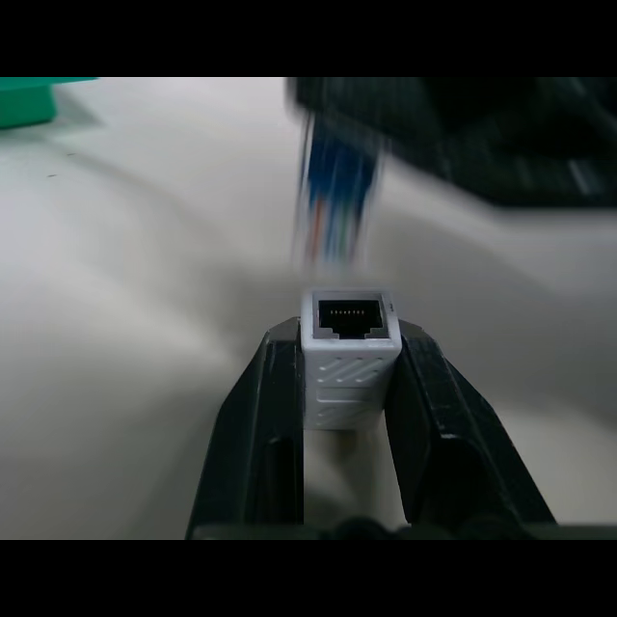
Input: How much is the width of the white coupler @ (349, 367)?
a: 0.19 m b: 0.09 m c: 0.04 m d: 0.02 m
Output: d: 0.02 m
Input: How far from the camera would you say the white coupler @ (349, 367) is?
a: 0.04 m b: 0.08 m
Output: b: 0.08 m
